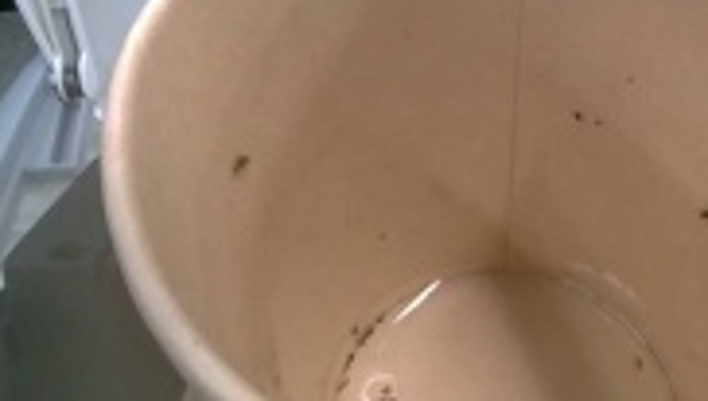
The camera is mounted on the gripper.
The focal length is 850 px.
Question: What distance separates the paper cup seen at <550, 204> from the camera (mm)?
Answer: 152 mm.

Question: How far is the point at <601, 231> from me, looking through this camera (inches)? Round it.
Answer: 6 in.

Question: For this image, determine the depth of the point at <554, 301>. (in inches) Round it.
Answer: 6 in.

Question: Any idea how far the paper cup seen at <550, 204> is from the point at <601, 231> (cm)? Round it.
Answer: 1 cm.

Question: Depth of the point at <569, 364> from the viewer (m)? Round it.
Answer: 0.15 m.

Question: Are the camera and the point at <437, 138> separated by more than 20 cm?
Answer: Nope.

